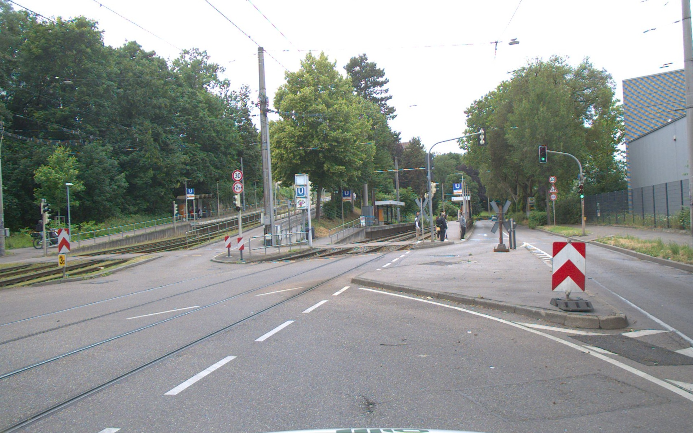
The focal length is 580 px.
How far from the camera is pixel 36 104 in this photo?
191 feet

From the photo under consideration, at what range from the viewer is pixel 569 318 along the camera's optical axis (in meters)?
8.48

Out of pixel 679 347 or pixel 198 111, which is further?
pixel 198 111

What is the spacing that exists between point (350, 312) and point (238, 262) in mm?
15304

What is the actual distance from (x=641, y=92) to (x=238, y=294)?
50.4m

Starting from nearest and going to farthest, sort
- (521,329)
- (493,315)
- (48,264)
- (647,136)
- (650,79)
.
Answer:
1. (521,329)
2. (493,315)
3. (48,264)
4. (647,136)
5. (650,79)

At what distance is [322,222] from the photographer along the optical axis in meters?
51.4

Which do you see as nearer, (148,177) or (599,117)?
(148,177)

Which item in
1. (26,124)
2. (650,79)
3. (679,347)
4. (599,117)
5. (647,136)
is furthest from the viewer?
(599,117)

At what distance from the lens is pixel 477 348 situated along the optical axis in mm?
6818

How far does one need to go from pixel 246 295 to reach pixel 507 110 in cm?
5396

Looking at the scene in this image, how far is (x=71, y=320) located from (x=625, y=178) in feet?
205

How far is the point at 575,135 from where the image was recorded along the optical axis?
5658 centimetres

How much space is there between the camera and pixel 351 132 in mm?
47070

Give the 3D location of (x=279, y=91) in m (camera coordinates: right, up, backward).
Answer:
(-6.33, 10.09, -50.79)

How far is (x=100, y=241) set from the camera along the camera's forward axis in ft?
141

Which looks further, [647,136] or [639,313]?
[647,136]

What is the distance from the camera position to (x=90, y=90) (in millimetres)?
55342

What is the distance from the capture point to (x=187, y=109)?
6879 centimetres

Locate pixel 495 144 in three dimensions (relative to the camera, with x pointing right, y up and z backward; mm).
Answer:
(15270, 6975, -62066)

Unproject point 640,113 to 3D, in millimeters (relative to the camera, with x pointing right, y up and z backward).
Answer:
(26113, 8553, -52735)

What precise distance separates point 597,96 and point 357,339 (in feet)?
183

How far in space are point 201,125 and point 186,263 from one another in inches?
1839
